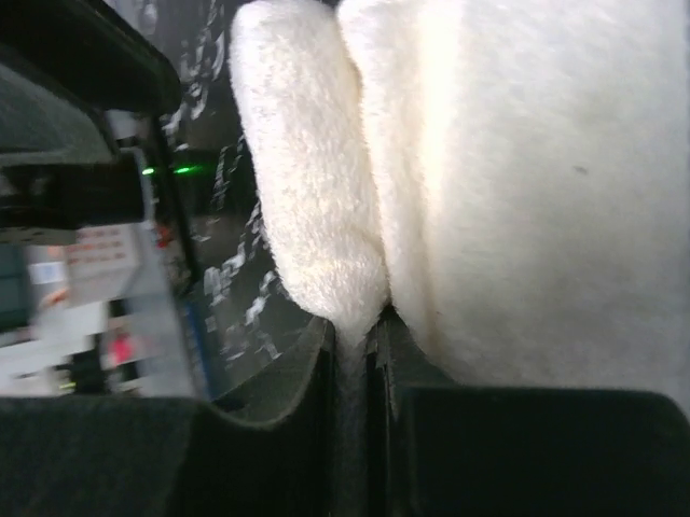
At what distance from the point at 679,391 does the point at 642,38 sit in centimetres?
5.8

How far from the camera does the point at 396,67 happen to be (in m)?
0.119

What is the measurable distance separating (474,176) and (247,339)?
0.743 feet

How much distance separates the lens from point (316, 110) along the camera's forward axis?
127 millimetres

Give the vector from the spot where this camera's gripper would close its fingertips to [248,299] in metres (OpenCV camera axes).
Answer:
(-0.062, 0.006, 0.138)

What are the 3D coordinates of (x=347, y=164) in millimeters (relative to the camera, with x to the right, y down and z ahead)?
(1, -26, 128)

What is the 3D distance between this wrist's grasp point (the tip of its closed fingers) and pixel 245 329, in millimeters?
167

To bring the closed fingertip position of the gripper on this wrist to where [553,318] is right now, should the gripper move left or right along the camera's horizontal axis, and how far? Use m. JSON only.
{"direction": "right", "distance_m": 0.038}

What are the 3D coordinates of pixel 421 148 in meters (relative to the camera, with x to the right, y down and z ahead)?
(0.020, -0.029, 0.121)

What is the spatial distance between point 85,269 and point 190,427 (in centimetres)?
62.1

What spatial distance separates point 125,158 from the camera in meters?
0.397

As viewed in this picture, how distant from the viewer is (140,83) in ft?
0.456

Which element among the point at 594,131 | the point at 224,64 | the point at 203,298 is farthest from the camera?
the point at 203,298

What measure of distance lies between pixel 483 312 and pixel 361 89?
0.220 feet

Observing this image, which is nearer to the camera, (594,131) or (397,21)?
(594,131)

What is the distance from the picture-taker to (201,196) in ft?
1.112

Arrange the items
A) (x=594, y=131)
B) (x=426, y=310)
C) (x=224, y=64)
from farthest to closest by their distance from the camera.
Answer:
(x=224, y=64) > (x=426, y=310) > (x=594, y=131)

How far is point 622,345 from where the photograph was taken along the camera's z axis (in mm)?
80

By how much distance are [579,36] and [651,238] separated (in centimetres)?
3.9

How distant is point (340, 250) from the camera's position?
0.418ft

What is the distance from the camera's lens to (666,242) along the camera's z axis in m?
0.072

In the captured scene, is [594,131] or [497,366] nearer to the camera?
[594,131]

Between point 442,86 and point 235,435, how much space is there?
0.095 m

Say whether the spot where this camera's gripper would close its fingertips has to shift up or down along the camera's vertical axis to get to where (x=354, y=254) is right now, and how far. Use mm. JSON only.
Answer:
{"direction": "up", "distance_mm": 20}

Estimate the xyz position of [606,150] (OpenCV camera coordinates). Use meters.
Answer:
(0.047, -0.019, 0.080)

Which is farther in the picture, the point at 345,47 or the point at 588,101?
the point at 345,47

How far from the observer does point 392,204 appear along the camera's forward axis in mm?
124
